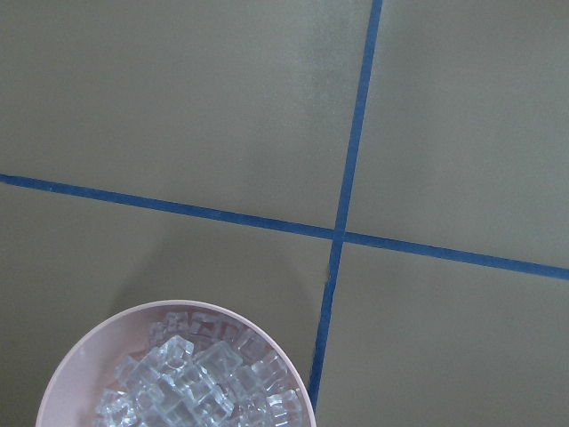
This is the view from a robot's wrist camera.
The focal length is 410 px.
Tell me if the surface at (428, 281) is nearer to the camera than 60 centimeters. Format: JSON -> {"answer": true}
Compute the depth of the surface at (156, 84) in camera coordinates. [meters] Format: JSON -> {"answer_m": 0.419}
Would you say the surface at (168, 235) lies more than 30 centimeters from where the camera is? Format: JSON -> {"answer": true}
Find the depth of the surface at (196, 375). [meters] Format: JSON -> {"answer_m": 0.327}
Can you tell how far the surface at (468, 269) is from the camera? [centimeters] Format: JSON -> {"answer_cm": 38.5}
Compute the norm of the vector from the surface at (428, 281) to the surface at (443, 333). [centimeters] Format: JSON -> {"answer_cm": 4.9}
